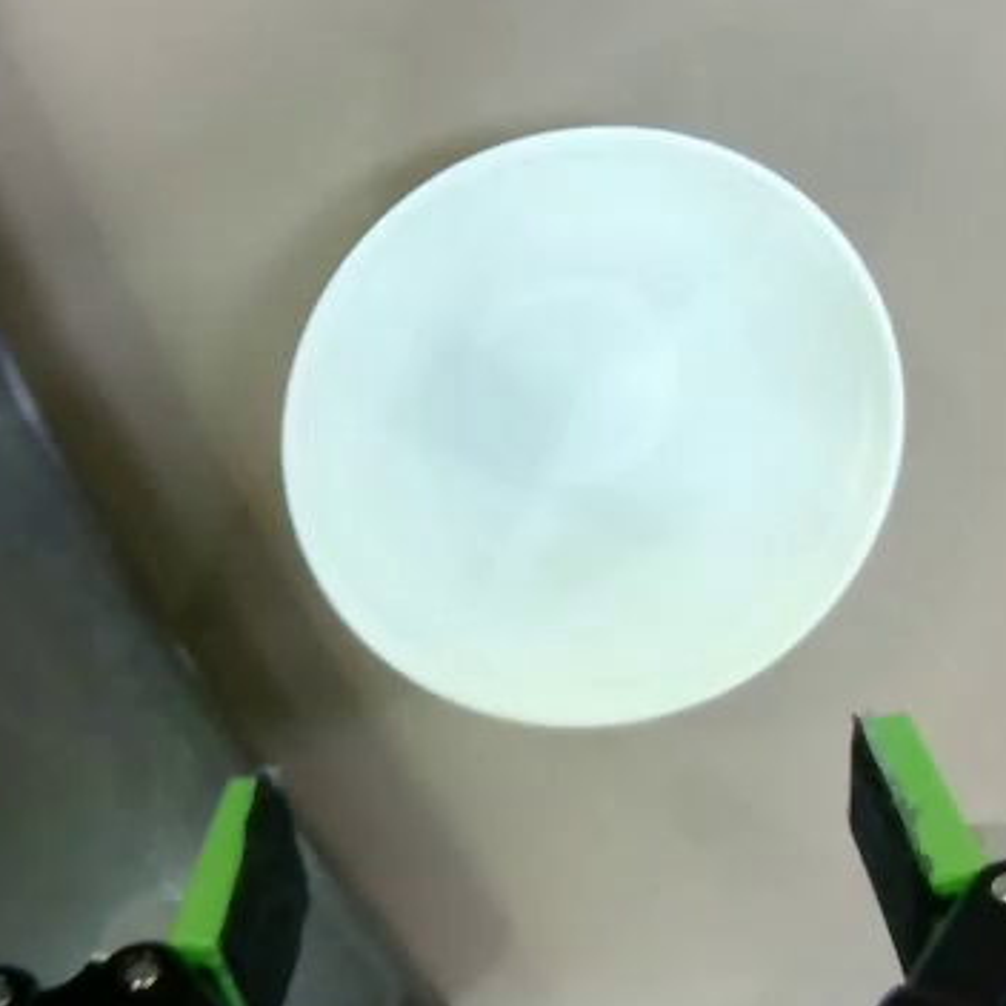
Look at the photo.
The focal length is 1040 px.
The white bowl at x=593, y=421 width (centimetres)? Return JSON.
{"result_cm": 11.0}

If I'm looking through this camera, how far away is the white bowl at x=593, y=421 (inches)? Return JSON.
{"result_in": 7.3}

